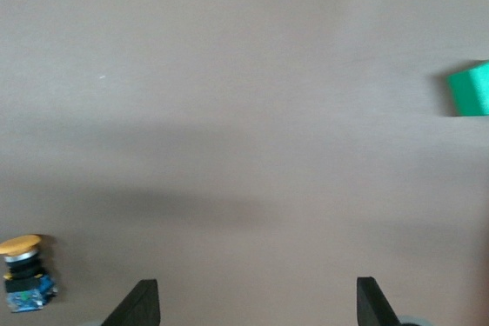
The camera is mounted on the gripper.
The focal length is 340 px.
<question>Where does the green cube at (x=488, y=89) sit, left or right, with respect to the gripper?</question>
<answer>right</answer>
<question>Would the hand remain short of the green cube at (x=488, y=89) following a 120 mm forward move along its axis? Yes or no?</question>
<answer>yes</answer>
